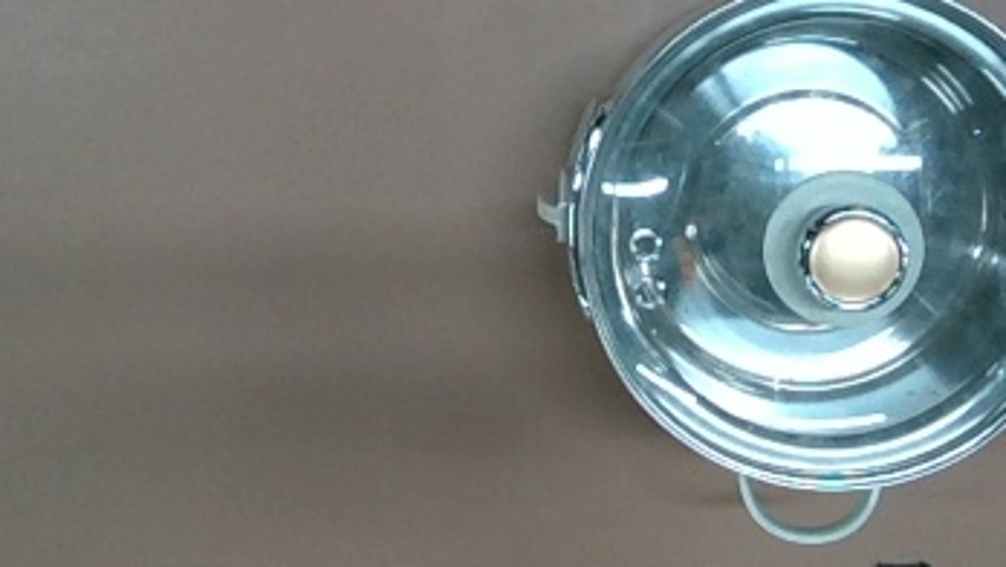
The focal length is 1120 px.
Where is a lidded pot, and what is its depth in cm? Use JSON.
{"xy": [836, 229], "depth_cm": 47.1}
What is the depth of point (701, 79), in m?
0.57
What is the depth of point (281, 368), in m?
0.67
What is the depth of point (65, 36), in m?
0.66
